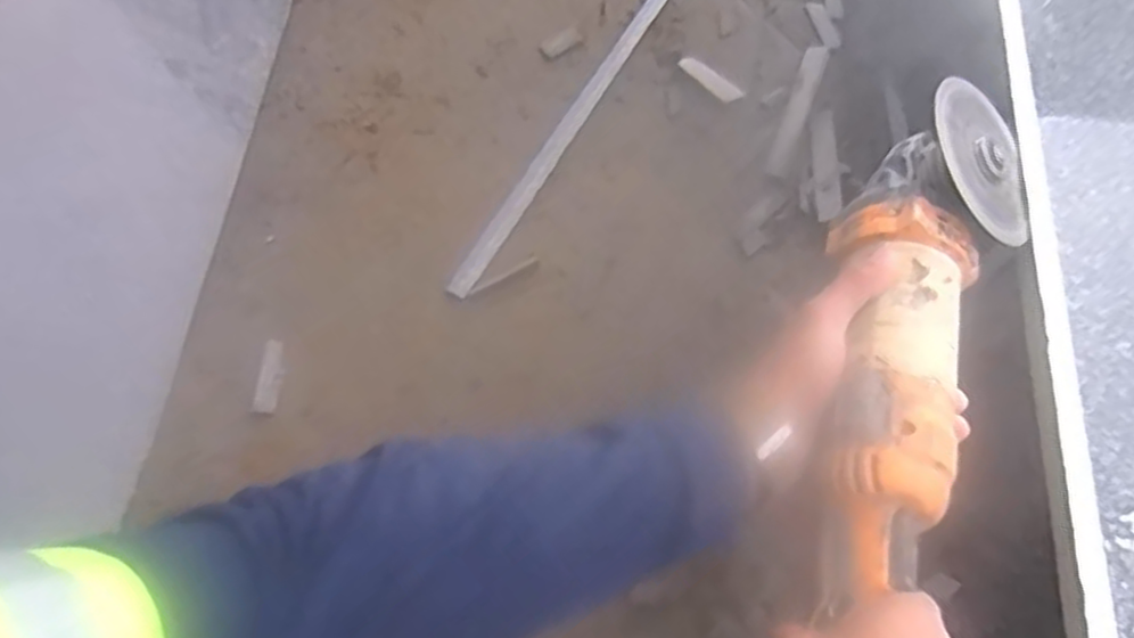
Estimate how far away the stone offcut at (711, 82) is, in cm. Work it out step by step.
Edges: (681, 59), (737, 99)
Physical span ≈ 7.3 cm
Apparent span = √((737 − 681)² + (99 − 59)²) = 69 px
Focal length ≈ 750 px
Distance from the camera = focal length × physical span / apparent span = 750 × 7.3 / 69 = 79.3 cm
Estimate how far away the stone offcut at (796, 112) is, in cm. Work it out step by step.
Edges: (819, 46), (773, 176)
Physical span ≈ 13.8 cm
Apparent span = √((819 − 773)² + (176 − 46)²) = 138 px
Distance from the camera = focal length × physical span / apparent span = 750 × 13.8 / 138 = 75.0 cm
